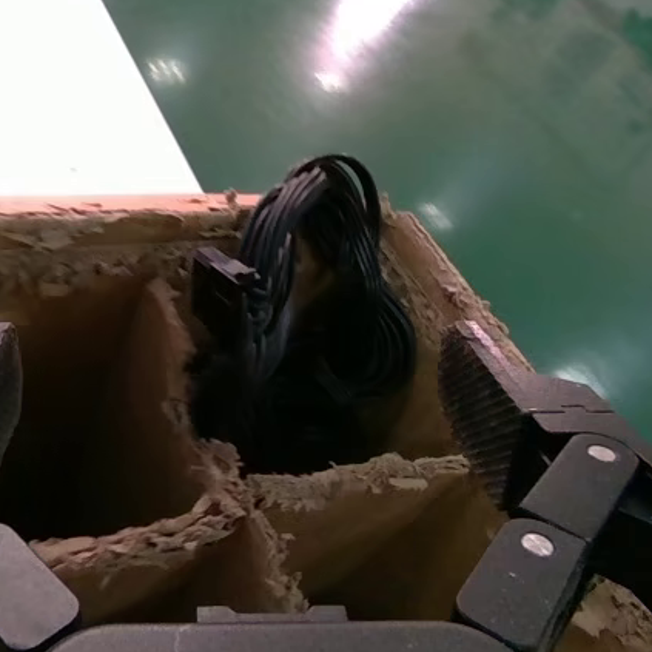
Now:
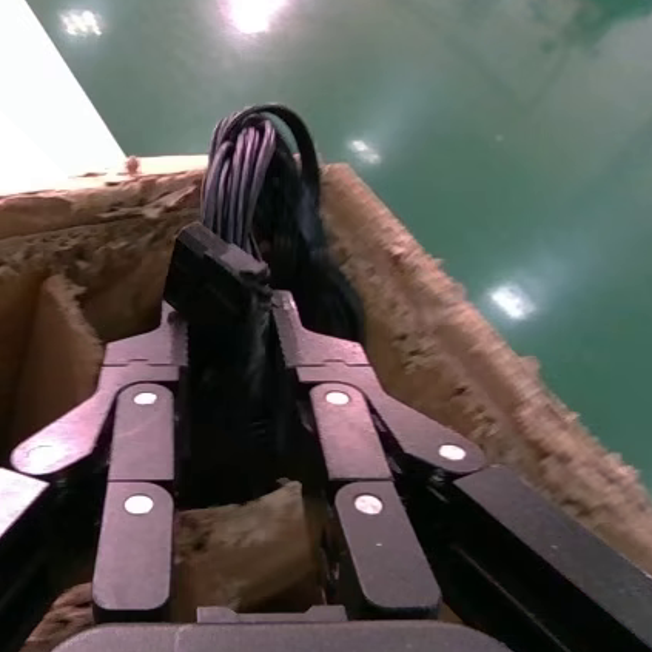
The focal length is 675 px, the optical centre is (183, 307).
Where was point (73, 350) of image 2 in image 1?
[166, 340]
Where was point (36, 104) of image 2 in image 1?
[130, 143]
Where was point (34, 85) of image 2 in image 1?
[130, 126]
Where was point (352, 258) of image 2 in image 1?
[410, 293]
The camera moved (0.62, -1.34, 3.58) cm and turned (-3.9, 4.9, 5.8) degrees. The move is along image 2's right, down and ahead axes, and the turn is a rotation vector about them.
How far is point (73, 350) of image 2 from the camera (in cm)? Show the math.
In image 1: (166, 340)
Lens distortion: small
Corrected for the turn = (166, 340) rotated by (3.9, -4.9, -5.8) degrees = (109, 299)
Disparity in y = 299 - 350 = -51 px
Pixels from centre = 299 - 307 = -8 px
Depth = (focal length × move down - pixels from centre × move ahead) / disparity = (675 × (-1.34) - (-8) × 3.58) / (-51) = (-904.5 - (-28.64)) / (-51) = -875.86 / (-51) = 17.2 cm
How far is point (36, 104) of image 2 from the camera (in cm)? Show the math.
In image 1: (130, 143)
Lens distortion: small
Corrected for the turn = (130, 143) rotated by (3.9, -4.9, -5.8) degrees = (51, 101)
Disparity in x = 51 - 36 = 15 px
Pixels from centre = 51 - 183 = -132 px
Depth = (focal length × move right - pixels from centre × move ahead) / disparity = (675 × 0.62 - (-132) × 3.58) / 15 = (418.5 - (-472.56)) / 15 = 891.06 / 15 = 59.4 cm
